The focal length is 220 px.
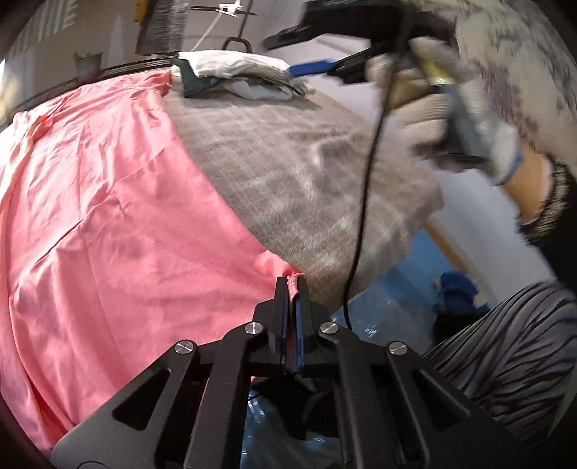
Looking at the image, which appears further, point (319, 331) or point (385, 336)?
point (385, 336)

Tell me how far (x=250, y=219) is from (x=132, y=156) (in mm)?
140

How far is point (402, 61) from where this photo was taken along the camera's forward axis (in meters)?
0.13

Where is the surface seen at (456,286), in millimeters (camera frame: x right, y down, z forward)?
(591, 202, 608)

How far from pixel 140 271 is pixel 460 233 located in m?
1.11

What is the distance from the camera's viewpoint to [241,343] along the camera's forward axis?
2.67 inches

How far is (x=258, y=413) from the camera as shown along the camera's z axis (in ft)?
0.99

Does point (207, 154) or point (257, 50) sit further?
point (257, 50)

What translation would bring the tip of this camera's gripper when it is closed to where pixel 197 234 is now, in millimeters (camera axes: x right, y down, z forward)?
(-64, -31, 16)

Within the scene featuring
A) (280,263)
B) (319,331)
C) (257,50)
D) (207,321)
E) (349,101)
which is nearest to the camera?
(319,331)

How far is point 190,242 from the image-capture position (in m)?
0.14

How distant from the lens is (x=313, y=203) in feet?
0.69

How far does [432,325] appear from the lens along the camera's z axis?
55.3 cm

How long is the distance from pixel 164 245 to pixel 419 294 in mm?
719

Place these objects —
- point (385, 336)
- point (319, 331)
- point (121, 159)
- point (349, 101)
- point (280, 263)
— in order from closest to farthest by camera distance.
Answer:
point (319, 331), point (280, 263), point (121, 159), point (385, 336), point (349, 101)

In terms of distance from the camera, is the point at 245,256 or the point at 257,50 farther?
the point at 257,50

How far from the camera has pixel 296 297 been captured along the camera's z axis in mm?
105

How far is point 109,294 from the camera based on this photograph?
0.10 m

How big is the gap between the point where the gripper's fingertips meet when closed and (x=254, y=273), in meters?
0.03

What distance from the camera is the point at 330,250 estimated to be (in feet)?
0.59

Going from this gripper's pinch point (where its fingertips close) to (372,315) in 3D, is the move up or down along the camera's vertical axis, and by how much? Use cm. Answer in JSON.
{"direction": "down", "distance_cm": 18.5}

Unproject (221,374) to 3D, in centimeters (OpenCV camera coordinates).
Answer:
(-2.0, 4.2, 5.2)

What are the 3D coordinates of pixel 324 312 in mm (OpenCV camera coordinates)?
(15, 36, 92)

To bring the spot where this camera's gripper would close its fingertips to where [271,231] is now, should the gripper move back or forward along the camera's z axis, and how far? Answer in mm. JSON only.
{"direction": "forward", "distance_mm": 43}

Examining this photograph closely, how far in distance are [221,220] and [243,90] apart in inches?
11.92

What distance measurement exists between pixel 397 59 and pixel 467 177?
865 millimetres

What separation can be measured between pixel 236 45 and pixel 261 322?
4.973 feet
